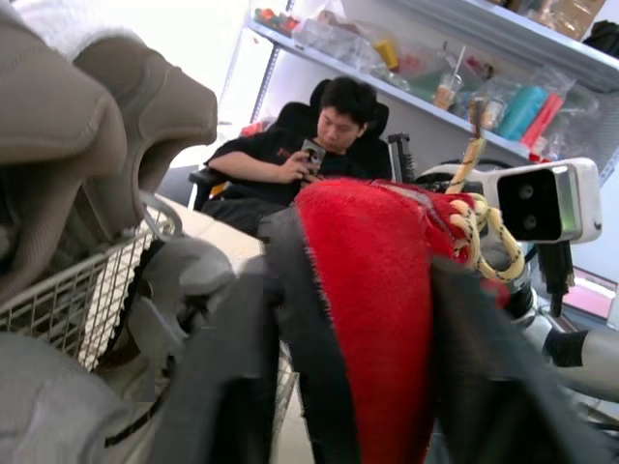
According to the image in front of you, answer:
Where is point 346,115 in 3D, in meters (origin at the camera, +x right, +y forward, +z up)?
(0.117, 1.263, 0.379)

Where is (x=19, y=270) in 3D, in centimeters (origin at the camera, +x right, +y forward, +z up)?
(-11.8, 15.1, -1.6)

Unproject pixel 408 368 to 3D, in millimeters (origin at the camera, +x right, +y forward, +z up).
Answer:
(18, 71, -26)

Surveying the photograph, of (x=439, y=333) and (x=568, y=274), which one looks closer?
(x=439, y=333)

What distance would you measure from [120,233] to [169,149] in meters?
0.06

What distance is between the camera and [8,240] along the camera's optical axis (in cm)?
15.1

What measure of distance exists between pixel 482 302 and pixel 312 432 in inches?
1.54

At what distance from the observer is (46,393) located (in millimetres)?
124

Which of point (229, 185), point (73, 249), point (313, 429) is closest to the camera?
point (313, 429)

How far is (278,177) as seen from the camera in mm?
1199

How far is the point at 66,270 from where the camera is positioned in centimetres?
19.0

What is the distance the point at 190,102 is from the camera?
0.20 metres

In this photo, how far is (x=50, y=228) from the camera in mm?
159

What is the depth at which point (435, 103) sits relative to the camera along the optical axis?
143.4 cm

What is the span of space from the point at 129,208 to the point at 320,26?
4.696 feet

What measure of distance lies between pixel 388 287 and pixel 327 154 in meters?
1.32

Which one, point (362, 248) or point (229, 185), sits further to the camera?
point (229, 185)

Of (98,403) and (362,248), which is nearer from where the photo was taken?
(362,248)

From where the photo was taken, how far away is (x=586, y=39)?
1322 millimetres

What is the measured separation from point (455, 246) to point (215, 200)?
100.9 centimetres

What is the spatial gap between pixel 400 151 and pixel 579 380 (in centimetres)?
28.4

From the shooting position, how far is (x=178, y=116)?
0.660ft

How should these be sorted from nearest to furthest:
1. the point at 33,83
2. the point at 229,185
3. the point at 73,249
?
the point at 33,83, the point at 73,249, the point at 229,185
